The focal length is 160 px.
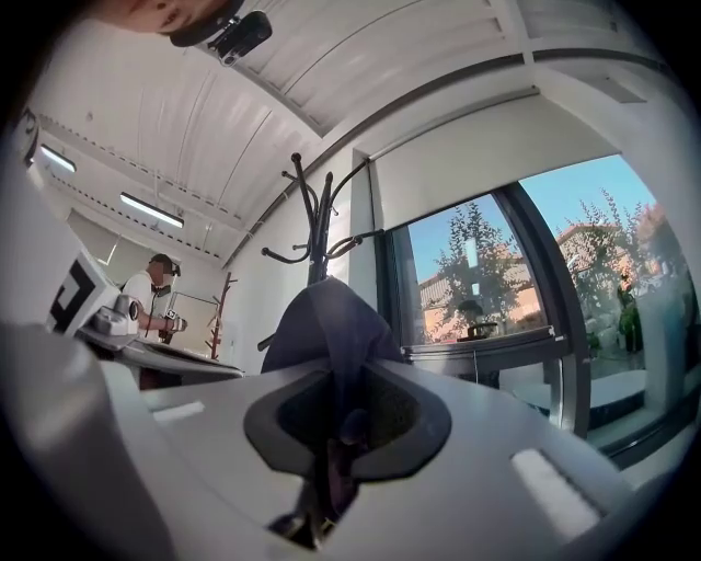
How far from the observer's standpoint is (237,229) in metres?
2.17

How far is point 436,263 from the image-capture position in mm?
728

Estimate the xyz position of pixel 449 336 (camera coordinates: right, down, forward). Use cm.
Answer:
(39.2, 24.0, 59.7)

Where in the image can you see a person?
[151, 294]

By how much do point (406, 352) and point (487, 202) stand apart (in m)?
0.80

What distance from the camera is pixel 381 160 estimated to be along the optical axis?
3.641ft

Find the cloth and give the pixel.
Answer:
(326, 323)

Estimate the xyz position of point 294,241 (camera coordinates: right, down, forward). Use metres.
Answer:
(-0.442, -0.272, 1.176)

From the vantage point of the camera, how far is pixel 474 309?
564 millimetres

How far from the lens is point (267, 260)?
4.624 ft

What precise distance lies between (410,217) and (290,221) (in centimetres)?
104.2

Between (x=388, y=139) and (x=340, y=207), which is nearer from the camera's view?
(x=340, y=207)

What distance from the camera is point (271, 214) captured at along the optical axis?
196.1 cm

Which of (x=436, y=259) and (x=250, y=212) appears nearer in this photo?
(x=436, y=259)

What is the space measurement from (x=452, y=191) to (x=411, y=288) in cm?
53.0

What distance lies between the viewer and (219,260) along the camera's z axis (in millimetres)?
3191

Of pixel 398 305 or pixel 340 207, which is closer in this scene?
pixel 398 305

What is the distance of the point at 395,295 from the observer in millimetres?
790

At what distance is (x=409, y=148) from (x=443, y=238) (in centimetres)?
76.8
